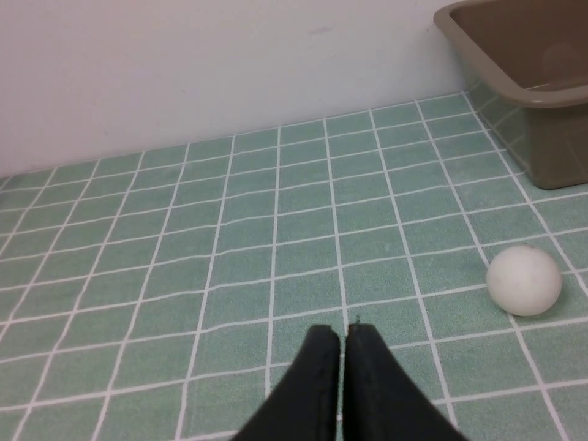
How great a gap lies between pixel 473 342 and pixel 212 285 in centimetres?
17.8

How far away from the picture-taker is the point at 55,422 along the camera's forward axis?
1.037ft

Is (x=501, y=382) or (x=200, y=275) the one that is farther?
(x=200, y=275)

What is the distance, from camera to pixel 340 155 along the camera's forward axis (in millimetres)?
493

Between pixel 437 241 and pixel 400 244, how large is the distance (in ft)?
0.083

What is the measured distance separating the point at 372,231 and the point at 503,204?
97 mm

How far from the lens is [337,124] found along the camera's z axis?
1.778ft

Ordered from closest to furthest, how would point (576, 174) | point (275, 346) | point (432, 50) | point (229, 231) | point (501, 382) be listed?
point (501, 382) < point (275, 346) < point (576, 174) < point (229, 231) < point (432, 50)

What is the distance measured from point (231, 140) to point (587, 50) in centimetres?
34.7

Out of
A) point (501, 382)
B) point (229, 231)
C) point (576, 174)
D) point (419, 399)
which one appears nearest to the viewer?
point (419, 399)

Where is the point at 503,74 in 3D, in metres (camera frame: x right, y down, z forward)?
(0.140, -0.098, 0.366)

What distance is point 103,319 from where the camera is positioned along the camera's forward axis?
0.378 meters

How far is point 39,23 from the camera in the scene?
19.78 inches

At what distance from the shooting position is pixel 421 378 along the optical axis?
0.289 metres

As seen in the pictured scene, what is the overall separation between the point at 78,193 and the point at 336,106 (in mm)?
259

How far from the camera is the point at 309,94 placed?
21.47 inches

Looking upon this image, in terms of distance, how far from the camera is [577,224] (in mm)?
361

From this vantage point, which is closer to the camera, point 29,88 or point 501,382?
point 501,382

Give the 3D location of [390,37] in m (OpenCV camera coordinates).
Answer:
(0.090, -0.171, 0.516)

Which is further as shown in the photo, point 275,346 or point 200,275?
point 200,275

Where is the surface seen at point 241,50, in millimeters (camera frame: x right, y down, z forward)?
(-48, -157, 519)

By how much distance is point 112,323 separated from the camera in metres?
0.374

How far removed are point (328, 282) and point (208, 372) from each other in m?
0.095
